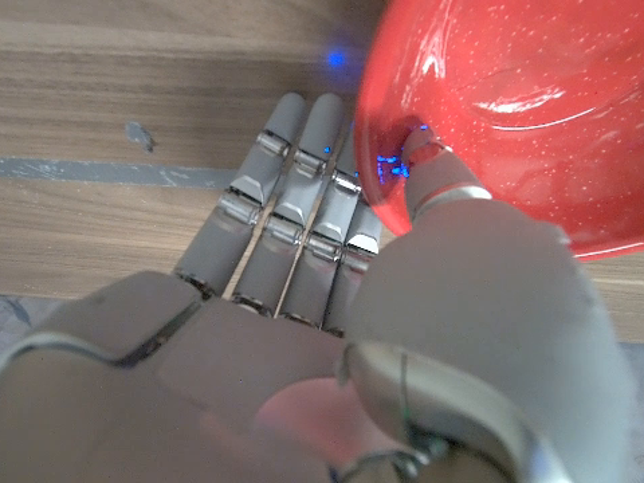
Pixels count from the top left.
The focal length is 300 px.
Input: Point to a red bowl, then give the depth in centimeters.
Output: (549, 114), 13.6 cm
